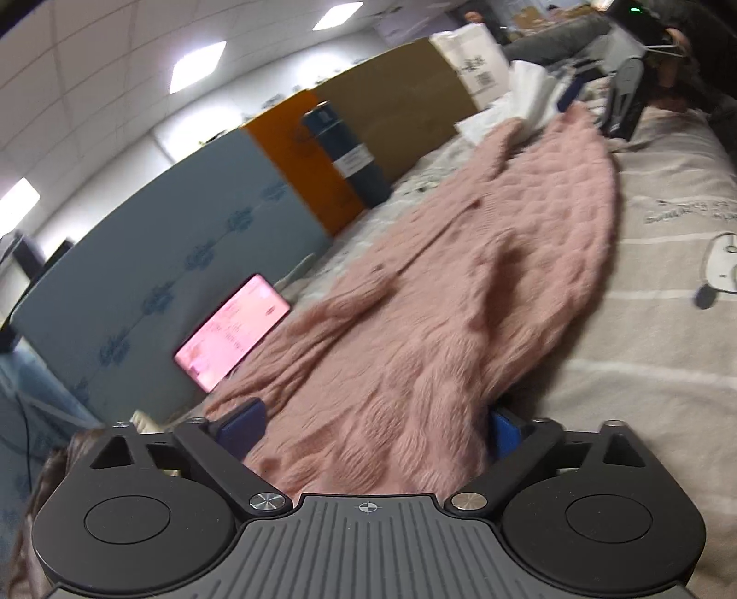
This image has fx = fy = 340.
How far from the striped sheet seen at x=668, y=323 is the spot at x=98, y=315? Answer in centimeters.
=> 51.0 cm.
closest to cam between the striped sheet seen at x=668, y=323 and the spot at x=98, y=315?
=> The striped sheet seen at x=668, y=323.
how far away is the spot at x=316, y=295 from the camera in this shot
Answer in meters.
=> 0.424 m.
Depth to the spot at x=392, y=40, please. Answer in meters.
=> 4.553 m.
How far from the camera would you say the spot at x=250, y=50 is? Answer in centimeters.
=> 303.5 cm.
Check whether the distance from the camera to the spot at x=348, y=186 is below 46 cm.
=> No.
